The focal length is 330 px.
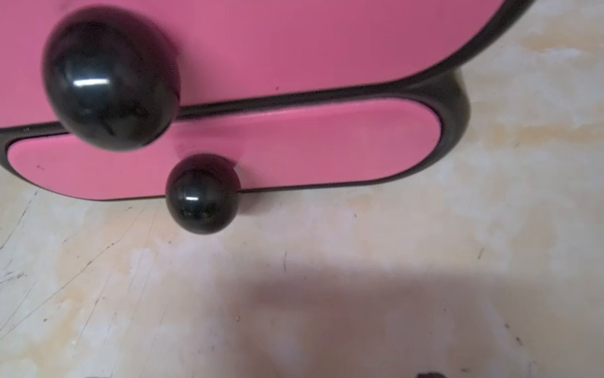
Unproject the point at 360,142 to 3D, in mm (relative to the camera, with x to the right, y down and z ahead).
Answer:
(21, -16, 132)

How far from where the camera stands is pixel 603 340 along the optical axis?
0.134 m

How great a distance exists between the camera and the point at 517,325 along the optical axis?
0.138 m

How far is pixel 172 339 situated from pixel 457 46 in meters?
0.151

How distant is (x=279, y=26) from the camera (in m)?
0.089

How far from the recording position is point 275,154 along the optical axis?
0.135 m

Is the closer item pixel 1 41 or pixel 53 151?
pixel 1 41

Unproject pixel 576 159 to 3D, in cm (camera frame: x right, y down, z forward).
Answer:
(11.9, -1.1, 16.4)

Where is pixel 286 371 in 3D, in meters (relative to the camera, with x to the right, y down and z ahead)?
(-0.007, 0.072, 0.135)

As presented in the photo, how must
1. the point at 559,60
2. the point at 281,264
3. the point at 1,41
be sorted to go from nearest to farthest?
the point at 1,41
the point at 281,264
the point at 559,60

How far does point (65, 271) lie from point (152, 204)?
0.191 feet

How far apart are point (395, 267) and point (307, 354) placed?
52mm

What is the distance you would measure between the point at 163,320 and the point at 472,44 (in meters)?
0.155

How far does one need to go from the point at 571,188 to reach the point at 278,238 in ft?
0.421

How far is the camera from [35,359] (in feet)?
0.470

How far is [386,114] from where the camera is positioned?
0.395 feet

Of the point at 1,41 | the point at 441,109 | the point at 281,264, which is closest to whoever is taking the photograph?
the point at 1,41

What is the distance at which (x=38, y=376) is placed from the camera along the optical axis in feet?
0.459

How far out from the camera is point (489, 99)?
0.594ft

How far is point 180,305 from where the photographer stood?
150mm

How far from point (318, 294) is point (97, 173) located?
114 millimetres

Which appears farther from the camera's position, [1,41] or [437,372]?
[437,372]

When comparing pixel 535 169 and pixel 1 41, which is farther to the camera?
pixel 535 169
